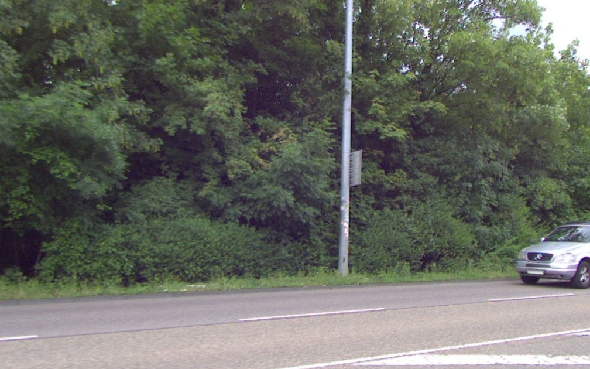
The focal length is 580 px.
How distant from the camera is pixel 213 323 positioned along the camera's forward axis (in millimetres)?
8457

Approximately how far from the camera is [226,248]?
14095mm

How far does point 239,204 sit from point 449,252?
24.9ft

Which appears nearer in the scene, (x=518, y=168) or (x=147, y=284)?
(x=147, y=284)

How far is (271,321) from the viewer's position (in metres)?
8.62

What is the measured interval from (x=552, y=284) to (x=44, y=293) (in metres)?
11.2

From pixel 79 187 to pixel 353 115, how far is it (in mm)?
9422

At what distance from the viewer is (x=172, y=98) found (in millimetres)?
14027

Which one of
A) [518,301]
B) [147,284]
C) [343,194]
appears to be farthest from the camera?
[343,194]

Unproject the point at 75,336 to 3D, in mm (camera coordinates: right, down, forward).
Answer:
(-2907, 1926, 7463)

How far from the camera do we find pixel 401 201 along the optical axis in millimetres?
18048

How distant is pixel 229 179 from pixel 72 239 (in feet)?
14.8

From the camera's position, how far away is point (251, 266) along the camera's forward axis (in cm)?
1482

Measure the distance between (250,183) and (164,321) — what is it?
6827 millimetres

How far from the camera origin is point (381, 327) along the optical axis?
8.22 meters

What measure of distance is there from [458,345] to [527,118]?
55.5 feet

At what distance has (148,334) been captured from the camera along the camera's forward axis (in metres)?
7.69

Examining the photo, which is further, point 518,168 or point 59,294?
point 518,168

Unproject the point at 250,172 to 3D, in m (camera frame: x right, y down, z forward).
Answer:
(-1.14, -0.29, 14.98)

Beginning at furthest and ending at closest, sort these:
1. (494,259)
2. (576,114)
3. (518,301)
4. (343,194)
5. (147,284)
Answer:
(576,114) → (494,259) → (343,194) → (147,284) → (518,301)

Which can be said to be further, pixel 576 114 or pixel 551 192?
pixel 576 114

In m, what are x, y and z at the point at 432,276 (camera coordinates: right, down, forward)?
(3.74, 2.42, 15.62)

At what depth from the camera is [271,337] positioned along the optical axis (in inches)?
298
